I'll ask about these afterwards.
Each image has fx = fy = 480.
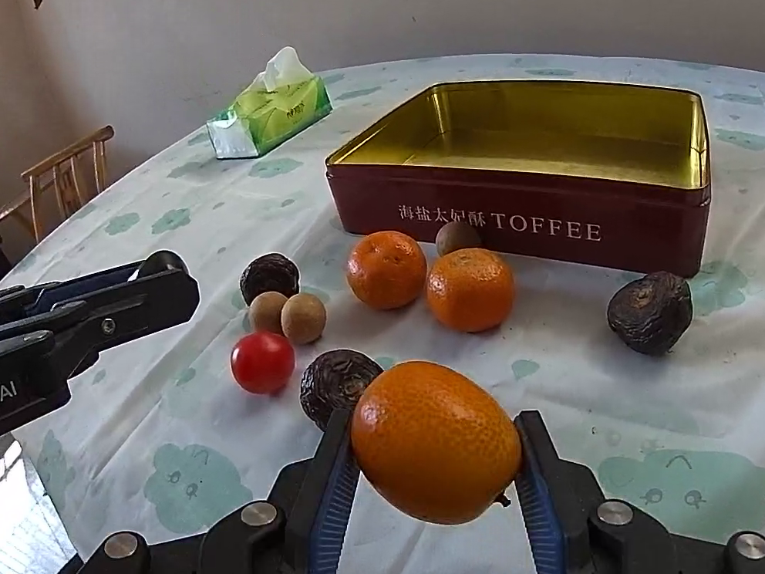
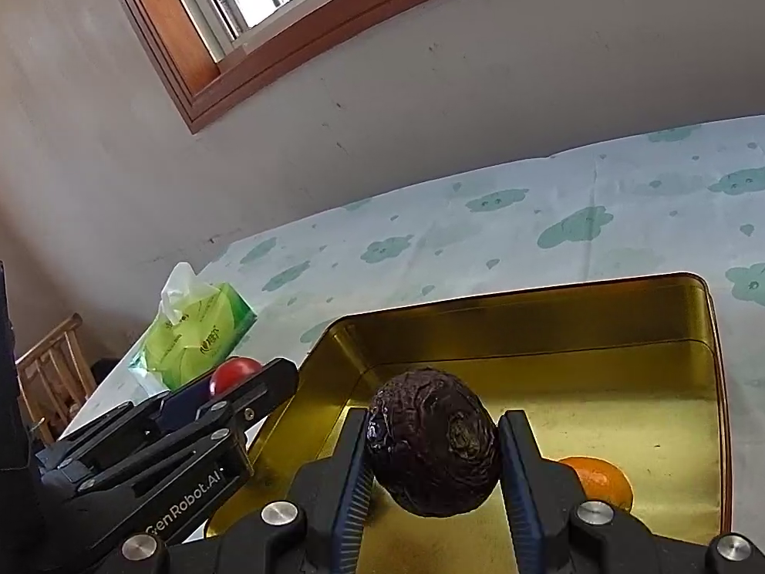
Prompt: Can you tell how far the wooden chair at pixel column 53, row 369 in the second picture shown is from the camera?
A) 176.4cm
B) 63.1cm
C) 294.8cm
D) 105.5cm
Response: D)

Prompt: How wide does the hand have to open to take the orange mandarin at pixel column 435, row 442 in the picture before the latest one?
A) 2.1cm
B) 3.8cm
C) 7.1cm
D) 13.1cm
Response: B)

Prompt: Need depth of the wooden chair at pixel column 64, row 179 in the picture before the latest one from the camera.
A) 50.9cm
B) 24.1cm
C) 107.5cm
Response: C)

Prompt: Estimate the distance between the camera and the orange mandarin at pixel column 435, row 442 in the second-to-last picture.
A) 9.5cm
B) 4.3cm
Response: A)

